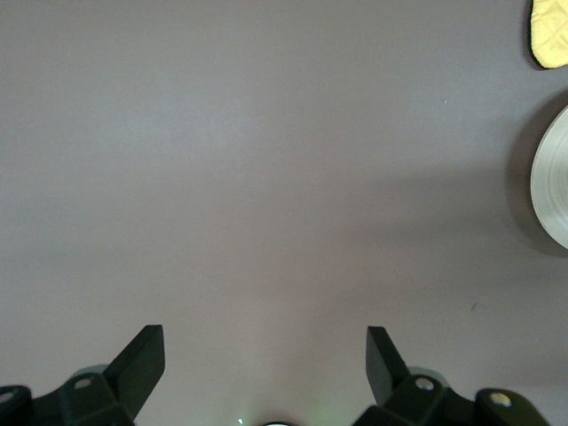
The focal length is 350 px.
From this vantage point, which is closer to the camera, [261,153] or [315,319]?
[261,153]

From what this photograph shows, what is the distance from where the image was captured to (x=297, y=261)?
63.2 cm

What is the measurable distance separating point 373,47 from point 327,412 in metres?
0.689

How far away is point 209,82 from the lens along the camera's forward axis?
1.888ft

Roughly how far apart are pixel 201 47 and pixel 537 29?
532 mm

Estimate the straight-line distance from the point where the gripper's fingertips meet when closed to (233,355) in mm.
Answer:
562

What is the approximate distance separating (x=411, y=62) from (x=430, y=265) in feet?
1.157

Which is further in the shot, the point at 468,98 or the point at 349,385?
the point at 349,385

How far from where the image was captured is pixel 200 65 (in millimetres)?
571

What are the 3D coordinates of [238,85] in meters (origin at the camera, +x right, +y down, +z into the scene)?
(-0.081, -0.220, 0.574)

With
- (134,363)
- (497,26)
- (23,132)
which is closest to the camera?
(134,363)

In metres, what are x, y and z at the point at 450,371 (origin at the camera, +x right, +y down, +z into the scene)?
(0.319, 0.302, 0.666)

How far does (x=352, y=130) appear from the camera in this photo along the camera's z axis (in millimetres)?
581

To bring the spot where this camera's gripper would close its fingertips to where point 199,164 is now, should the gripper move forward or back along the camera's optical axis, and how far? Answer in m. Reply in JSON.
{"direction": "forward", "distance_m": 0.439}

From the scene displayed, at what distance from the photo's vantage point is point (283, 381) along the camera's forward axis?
26.94 inches

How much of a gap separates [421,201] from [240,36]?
0.413 metres

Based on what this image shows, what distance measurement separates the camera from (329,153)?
1.937ft

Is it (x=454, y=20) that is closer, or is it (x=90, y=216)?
(x=454, y=20)

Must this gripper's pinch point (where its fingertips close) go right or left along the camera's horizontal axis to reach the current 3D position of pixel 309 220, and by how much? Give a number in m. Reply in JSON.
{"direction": "right", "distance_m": 0.050}

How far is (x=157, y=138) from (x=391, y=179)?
414 mm

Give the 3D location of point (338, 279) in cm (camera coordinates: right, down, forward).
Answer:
(9.6, 11.5, 63.6)

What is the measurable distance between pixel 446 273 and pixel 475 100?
0.304 meters

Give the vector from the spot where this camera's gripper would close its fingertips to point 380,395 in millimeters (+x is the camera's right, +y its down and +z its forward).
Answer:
(45, 4, -38)

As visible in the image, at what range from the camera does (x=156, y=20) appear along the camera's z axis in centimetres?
56.0

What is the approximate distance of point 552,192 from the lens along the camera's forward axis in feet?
1.853

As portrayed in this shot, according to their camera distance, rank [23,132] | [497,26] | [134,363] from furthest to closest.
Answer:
1. [23,132]
2. [497,26]
3. [134,363]

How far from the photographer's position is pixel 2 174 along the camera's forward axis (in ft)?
2.039
